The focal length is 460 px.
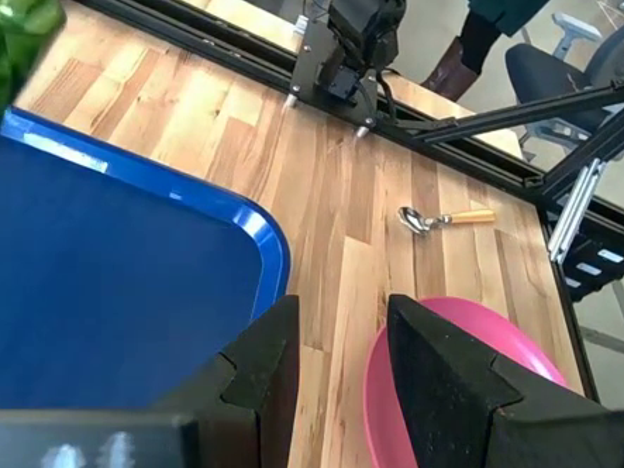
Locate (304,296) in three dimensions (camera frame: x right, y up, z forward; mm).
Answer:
(-7, -61, 446)

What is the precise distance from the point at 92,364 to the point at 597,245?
2.522ft

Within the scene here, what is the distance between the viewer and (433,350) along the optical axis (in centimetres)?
7.8

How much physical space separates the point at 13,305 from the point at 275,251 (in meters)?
0.217

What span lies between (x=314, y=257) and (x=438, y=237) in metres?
0.189

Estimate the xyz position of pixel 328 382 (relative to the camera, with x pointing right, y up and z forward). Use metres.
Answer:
(0.015, -0.132, 0.403)

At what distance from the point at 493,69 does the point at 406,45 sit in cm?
60.4

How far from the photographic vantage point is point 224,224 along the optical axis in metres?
0.453

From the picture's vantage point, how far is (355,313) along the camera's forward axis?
0.460 m

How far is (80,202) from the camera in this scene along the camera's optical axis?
1.320ft

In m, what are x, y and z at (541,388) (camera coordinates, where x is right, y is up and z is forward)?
(0.032, -0.022, 0.064)

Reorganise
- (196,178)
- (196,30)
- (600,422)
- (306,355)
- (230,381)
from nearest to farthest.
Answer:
(600,422)
(230,381)
(306,355)
(196,178)
(196,30)

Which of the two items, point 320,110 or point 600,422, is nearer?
point 600,422

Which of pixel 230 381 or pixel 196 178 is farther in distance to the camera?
pixel 196 178

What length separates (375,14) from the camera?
507 mm

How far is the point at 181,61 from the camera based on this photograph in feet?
1.885

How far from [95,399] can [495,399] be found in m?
0.328

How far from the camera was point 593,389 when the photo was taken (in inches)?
21.09

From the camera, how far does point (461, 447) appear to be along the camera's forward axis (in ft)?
0.224

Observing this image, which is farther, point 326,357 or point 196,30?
point 196,30

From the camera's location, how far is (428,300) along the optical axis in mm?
460

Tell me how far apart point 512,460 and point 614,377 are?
2464mm

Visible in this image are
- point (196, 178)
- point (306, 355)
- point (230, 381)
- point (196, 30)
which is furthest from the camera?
point (196, 30)
